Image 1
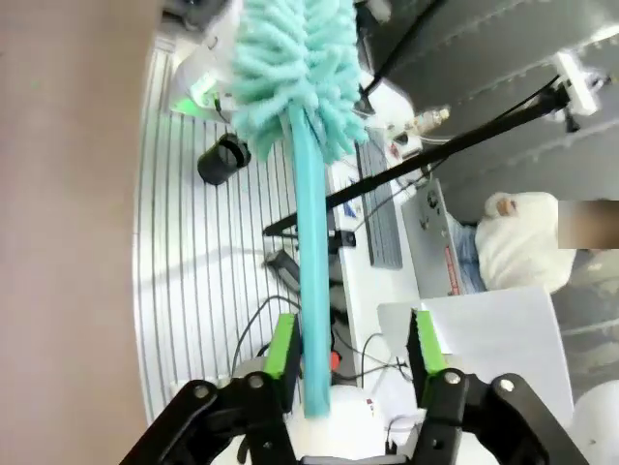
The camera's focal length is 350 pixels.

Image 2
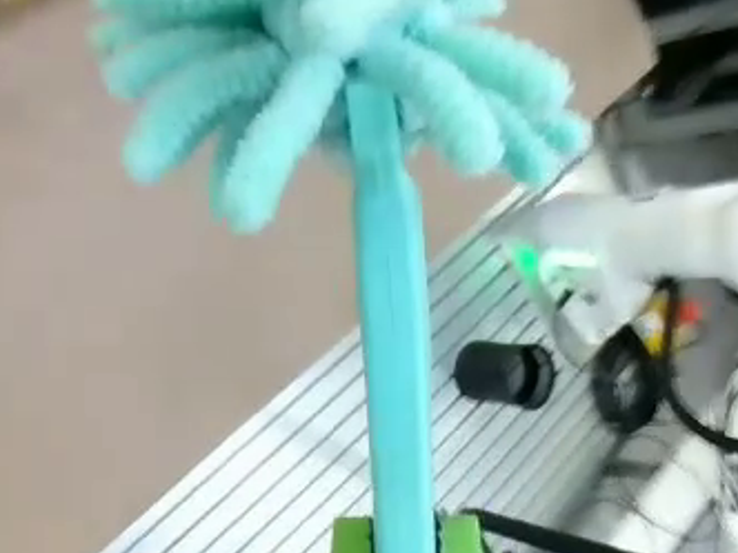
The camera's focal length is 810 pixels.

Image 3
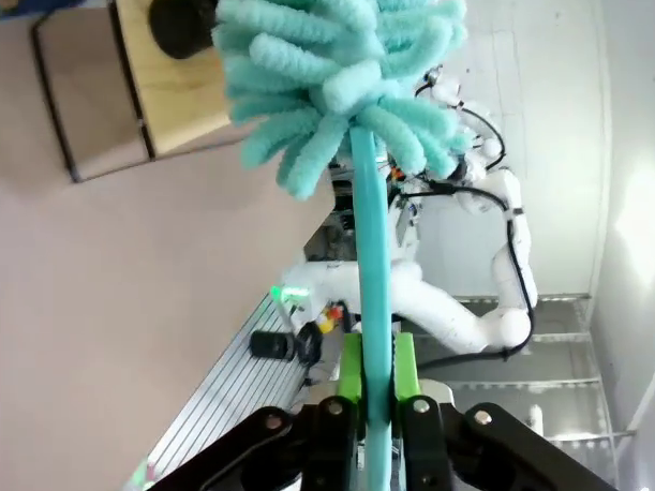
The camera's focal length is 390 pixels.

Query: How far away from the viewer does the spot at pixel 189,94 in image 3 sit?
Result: around 366 mm
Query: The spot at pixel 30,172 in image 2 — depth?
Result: around 583 mm
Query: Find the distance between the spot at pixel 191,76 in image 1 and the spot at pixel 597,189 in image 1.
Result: around 2310 mm
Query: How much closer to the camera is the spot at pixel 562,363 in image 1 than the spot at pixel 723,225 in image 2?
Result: 327 mm
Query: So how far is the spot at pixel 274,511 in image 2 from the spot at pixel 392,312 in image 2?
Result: around 783 mm
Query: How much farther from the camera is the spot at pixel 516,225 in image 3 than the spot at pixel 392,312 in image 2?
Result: 867 mm
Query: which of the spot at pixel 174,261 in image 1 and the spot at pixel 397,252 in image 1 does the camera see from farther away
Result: the spot at pixel 397,252 in image 1
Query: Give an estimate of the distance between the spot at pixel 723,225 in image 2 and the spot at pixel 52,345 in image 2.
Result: around 690 mm
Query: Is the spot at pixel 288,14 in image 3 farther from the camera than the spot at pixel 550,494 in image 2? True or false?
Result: false
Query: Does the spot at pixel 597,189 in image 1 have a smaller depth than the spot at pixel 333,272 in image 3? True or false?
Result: false
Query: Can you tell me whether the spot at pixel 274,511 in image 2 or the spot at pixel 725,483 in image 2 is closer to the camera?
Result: the spot at pixel 274,511 in image 2
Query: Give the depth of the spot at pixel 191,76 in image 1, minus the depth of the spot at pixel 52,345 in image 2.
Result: 136 mm
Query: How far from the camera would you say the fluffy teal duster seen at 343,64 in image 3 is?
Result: around 122 mm
